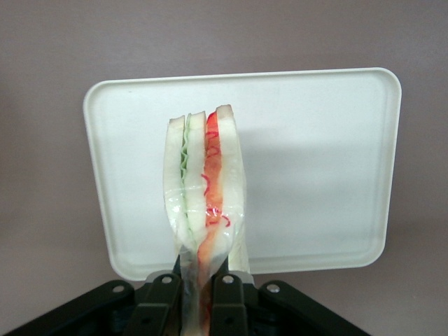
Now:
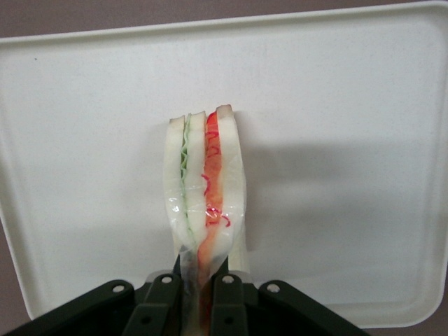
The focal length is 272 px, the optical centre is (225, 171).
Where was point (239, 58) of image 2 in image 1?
[262, 95]
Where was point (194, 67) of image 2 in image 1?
[234, 99]
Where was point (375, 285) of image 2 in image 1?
[344, 240]
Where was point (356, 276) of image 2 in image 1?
[332, 234]
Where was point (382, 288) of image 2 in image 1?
[348, 242]
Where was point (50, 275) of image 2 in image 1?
[126, 237]
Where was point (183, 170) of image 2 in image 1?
moved
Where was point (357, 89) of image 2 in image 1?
[333, 115]
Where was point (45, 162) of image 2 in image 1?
[130, 158]
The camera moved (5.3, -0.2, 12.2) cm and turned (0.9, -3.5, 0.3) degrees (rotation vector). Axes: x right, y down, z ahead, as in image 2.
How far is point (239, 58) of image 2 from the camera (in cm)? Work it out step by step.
Same point in image 1: (262, 95)
Lens distortion: small
Without the rotation = (262, 95) rotated by (-0.9, 3.5, -0.3) degrees = (278, 99)
Shift in y = 99 − 58 = 41 px
Pixels from centre = 99 − 171 = -72 px
Depth = (focal length × move down − pixels from centre × move ahead) / shift = (272 × (-0.2) − (-72) × 12.2) / 41 = (-54.4 − (-878.4)) / 41 = 824 / 41 = 20.1 cm
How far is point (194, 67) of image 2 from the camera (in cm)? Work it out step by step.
Same point in image 1: (234, 99)
Lens distortion: small
Without the rotation = (234, 99) rotated by (-0.9, 3.5, -0.3) degrees = (250, 103)
Shift in x = 250 − 194 = 56 px
Pixels from centre = 250 − 225 = 25 px
Depth = (focal length × move right − pixels from centre × move ahead) / shift = (272 × 5.3 − 25 × 12.2) / 56 = (1441.6 − 305) / 56 = 1136.6 / 56 = 20.3 cm
